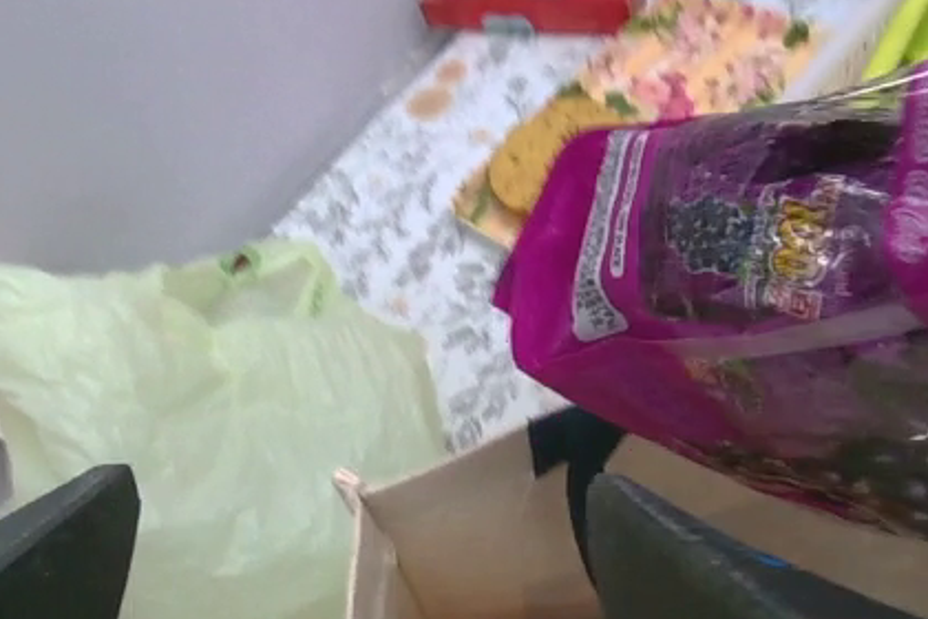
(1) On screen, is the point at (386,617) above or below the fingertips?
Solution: The point at (386,617) appears below the fingertips in the picture.
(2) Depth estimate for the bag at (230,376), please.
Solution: Approximately 39.9 cm.
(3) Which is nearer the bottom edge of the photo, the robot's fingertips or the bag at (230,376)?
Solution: The robot's fingertips are nearer the bottom of the photo than the bag at (230,376).
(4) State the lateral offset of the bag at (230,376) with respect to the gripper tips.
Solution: Maybe 6.2 cm to the left.
